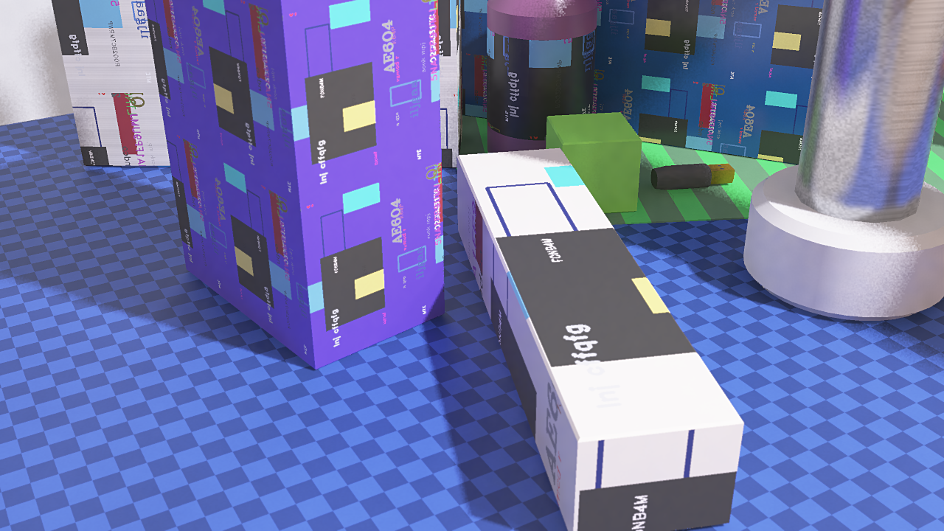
Prompt: How much further from the camera does the plug located at (691, 175) appear to be than the point at (586, 334)?
(a) 10.8 centimeters
(b) 17.6 centimeters
Response: (b)

Prompt: Say which is nearer to the lens: the block located at (600, 155) or the point at (329, 184).
(a) the block located at (600, 155)
(b) the point at (329, 184)
Response: (b)

Prompt: Let me know whether the box located at (594, 352) is farther from the camera than 49 centimeters.
(a) No
(b) Yes
Response: (a)

Prompt: Which has the larger distance to the camera, the point at (921, 243) or the point at (792, 40)?
(a) the point at (921, 243)
(b) the point at (792, 40)
Response: (b)

